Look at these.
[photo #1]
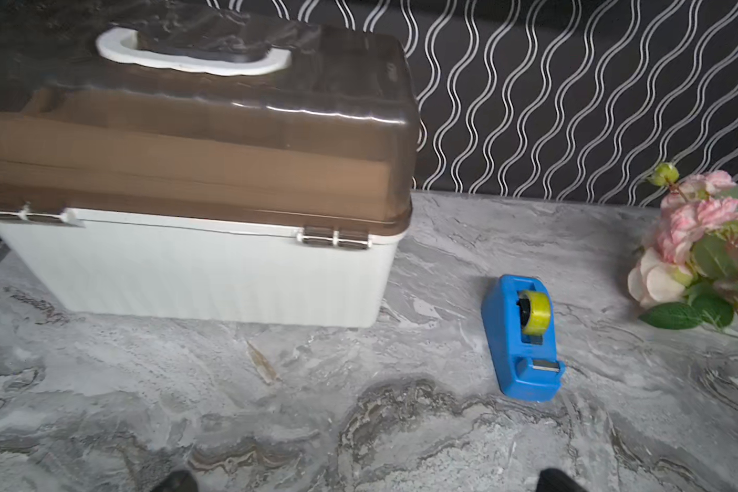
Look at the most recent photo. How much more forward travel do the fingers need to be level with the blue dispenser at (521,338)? 23.1 centimetres
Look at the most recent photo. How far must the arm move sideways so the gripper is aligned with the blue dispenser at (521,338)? right by 15.2 centimetres
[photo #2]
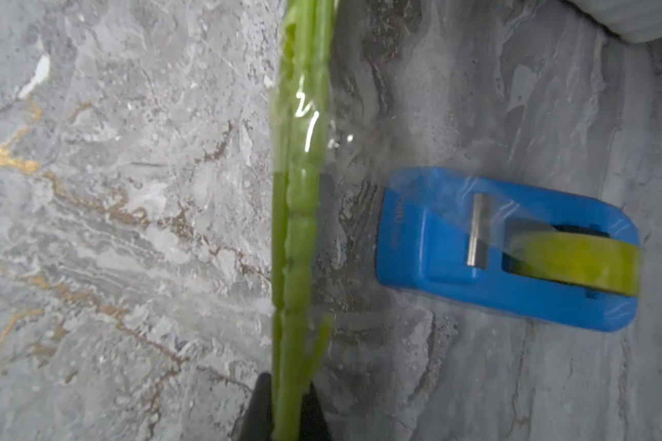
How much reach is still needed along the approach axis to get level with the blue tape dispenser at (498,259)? 5.6 centimetres
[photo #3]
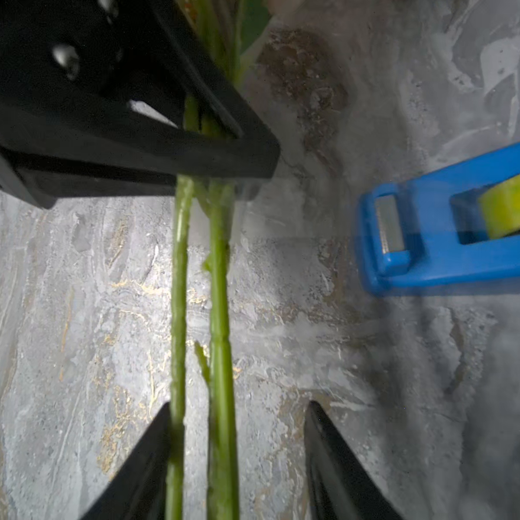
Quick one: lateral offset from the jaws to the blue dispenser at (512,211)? right by 10.5 centimetres
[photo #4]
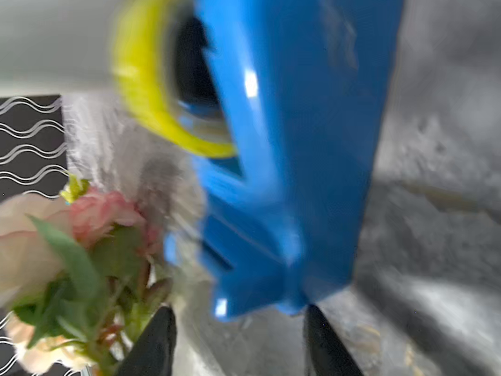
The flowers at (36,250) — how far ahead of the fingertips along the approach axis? 7.0 centimetres
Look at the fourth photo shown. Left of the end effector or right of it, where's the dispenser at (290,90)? right
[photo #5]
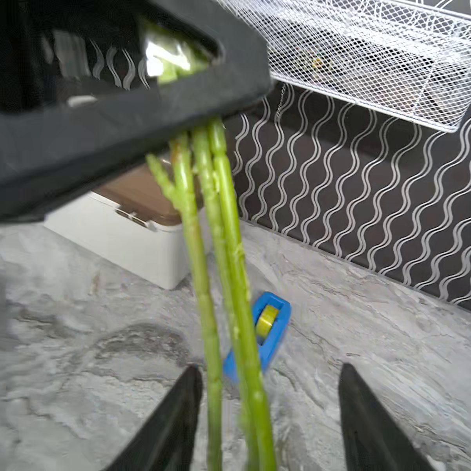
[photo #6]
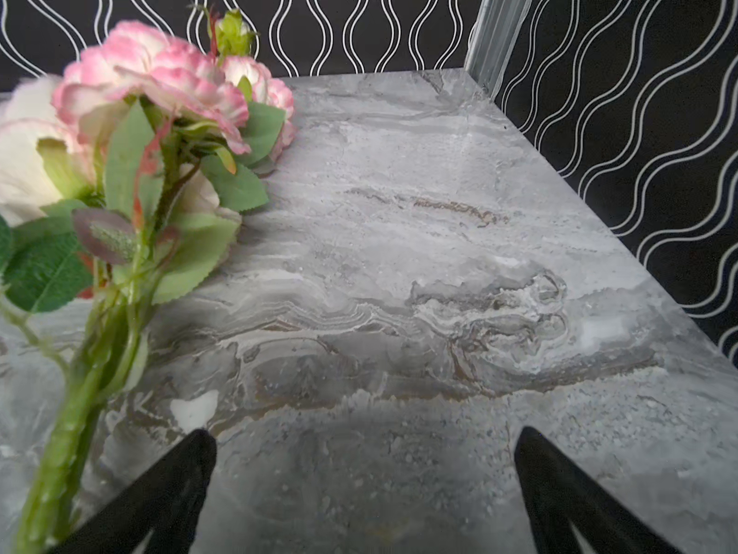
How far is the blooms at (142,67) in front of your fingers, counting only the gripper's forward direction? 9.4 centimetres
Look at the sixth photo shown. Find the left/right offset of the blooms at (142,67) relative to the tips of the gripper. left by 9.8 centimetres
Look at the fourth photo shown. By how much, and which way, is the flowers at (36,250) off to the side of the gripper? left by 11.4 centimetres
